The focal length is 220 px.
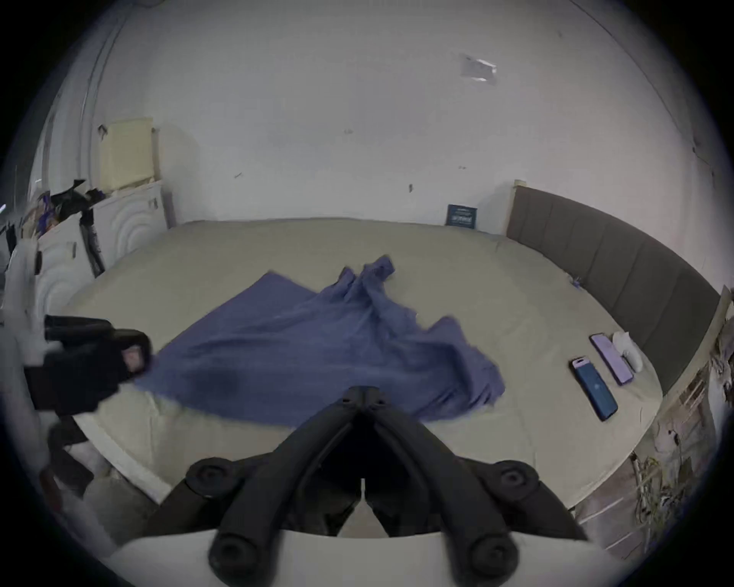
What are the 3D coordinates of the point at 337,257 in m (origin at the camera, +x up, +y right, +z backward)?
(0.107, -0.087, -0.623)

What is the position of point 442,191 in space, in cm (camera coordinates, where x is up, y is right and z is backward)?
(54.9, 40.3, -104.2)

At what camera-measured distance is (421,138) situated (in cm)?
89.8

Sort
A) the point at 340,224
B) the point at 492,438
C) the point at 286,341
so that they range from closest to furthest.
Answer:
the point at 492,438 < the point at 286,341 < the point at 340,224

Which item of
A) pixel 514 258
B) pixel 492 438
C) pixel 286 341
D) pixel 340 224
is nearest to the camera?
pixel 492 438

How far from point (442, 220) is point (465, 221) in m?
0.142

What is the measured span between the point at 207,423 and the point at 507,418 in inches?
15.73

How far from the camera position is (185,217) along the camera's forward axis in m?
1.108

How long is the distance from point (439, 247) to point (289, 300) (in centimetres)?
56.1

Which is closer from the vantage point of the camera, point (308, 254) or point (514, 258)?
point (308, 254)

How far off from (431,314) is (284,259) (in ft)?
1.417

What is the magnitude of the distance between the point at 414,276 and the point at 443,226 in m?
0.637

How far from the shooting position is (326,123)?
2.838ft

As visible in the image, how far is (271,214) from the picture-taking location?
1.114 meters

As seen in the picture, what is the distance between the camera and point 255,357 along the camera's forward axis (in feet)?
0.925

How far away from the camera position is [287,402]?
23.5cm

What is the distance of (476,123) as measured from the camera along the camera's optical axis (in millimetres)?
818

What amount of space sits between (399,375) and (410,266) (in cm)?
38.8

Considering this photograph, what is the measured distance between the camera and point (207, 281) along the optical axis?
0.471 m

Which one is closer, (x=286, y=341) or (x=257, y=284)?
(x=286, y=341)

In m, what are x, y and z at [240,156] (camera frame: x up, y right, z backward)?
(0.775, -0.718, -0.933)

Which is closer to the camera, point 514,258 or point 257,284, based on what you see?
point 257,284

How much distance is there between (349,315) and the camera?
37.0cm
